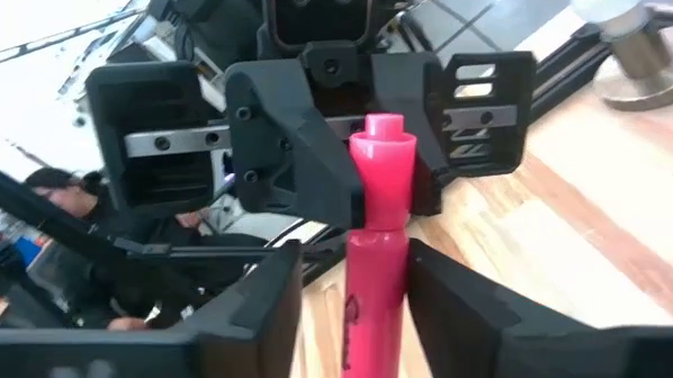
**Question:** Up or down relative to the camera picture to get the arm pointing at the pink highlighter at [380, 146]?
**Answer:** up

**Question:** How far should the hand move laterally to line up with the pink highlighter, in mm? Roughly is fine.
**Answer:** right by 4 millimeters

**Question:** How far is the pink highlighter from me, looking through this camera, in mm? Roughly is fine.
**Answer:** approximately 85 millimeters

